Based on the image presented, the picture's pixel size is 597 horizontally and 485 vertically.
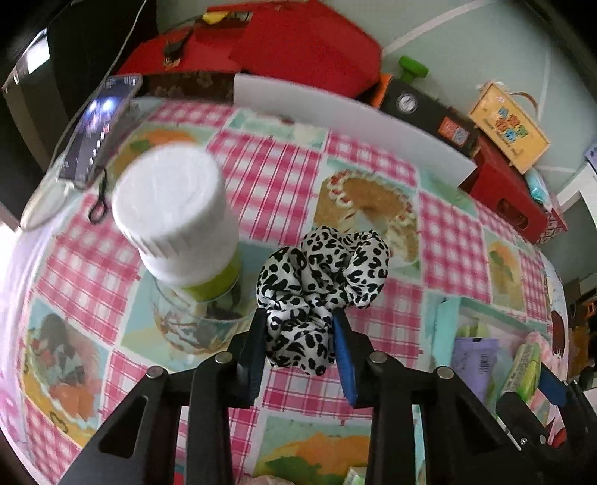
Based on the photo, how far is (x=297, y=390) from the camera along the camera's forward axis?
14.1cm

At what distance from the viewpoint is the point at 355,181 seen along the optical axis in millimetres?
226

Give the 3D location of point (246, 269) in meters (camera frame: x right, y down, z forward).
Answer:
(-0.039, 0.010, 0.173)

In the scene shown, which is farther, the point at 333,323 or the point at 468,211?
the point at 468,211

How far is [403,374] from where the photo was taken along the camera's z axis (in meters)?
0.066

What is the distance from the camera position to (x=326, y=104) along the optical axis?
0.265 metres

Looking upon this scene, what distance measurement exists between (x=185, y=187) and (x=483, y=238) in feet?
1.122

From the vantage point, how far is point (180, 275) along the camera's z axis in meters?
0.099

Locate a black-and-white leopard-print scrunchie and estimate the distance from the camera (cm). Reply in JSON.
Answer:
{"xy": [321, 291], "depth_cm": 11.3}

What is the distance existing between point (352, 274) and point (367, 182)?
0.154 metres

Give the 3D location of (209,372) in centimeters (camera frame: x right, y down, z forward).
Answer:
(-2.9, 3.9, 6.6)

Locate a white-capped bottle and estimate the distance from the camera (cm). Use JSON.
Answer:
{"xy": [175, 216], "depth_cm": 7.2}

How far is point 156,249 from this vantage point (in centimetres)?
7.4

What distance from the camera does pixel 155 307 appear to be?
0.147 metres

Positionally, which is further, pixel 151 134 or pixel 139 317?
pixel 151 134

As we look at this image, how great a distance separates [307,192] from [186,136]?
15.7cm

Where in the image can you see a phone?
[101, 127]

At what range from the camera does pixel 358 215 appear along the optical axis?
0.692ft

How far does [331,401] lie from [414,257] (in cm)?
15.1

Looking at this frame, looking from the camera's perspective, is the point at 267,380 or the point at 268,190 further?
the point at 268,190
